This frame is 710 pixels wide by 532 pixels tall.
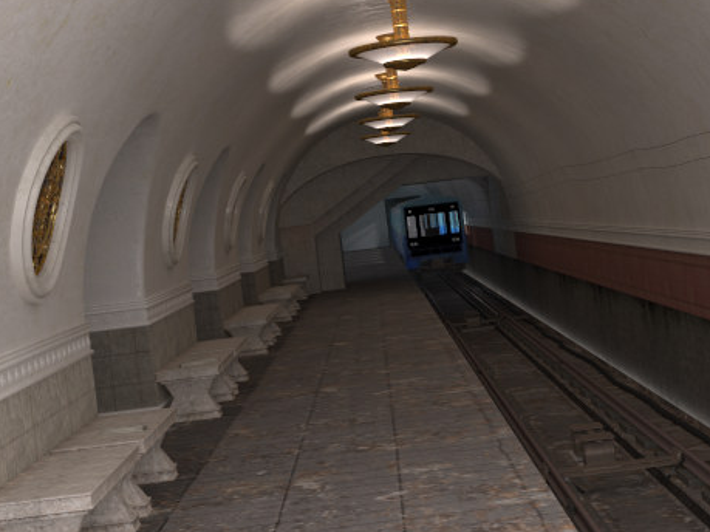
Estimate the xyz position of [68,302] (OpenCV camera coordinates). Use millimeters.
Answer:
(-2055, 258, 9990)

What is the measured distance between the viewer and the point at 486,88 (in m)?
21.8

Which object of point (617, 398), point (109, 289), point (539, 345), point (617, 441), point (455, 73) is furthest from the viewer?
point (539, 345)

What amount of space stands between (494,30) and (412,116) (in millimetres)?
5871

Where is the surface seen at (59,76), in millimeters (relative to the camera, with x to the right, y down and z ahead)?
(-1752, -1127, 8192)

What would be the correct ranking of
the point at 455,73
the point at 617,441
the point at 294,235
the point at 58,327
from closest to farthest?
the point at 58,327 < the point at 617,441 < the point at 455,73 < the point at 294,235

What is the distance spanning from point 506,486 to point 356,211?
25765 mm

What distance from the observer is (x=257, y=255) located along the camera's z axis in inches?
1033

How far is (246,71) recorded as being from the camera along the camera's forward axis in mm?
14645

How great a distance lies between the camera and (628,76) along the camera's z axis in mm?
13861

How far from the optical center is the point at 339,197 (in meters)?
32.6

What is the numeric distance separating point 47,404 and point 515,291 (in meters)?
26.5

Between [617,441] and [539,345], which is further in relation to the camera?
[539,345]

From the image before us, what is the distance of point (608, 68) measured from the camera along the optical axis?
14.3 metres

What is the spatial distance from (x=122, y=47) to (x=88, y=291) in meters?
4.50

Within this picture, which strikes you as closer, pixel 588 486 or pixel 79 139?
pixel 79 139

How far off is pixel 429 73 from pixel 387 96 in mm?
5309

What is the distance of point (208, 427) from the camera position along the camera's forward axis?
42.0 feet

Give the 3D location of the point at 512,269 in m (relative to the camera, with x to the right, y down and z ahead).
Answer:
(4.04, 0.10, 34.99)

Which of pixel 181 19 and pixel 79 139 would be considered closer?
pixel 79 139

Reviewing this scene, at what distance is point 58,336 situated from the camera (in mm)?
9570

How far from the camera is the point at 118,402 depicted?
13294mm

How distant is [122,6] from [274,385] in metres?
7.53
